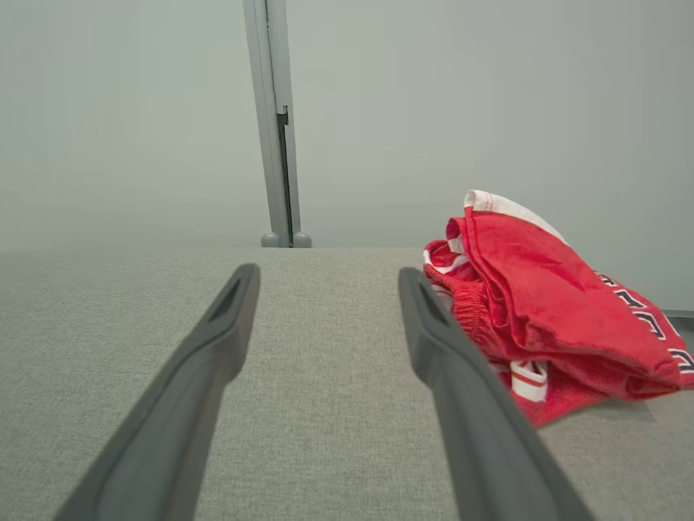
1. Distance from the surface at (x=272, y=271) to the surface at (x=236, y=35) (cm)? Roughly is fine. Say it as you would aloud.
Forty-four centimetres.
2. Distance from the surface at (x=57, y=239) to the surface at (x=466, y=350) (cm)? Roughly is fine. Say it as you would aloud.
One hundred centimetres.
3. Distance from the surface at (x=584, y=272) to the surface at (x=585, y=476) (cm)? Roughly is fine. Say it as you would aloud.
Seventeen centimetres.
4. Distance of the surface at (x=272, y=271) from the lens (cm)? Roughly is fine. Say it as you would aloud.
Forty-one centimetres.
